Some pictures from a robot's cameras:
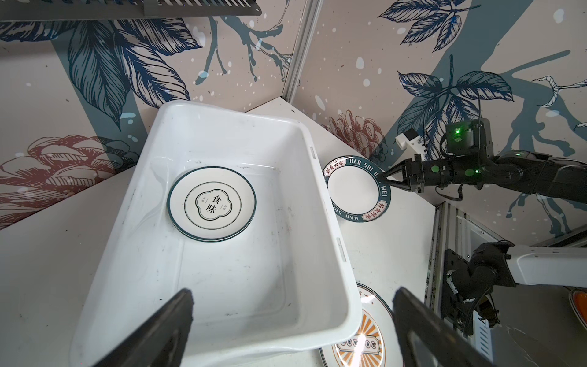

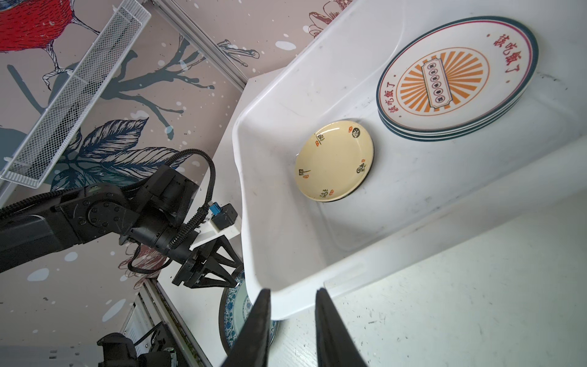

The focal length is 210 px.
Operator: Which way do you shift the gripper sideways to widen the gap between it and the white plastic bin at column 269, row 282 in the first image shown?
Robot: right
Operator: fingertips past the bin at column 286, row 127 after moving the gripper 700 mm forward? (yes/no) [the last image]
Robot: yes
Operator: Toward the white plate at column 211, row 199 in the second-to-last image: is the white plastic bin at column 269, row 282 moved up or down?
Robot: up
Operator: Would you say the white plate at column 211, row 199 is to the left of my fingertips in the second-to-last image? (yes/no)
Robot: yes
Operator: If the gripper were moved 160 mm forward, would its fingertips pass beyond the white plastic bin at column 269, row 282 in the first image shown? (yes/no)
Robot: no
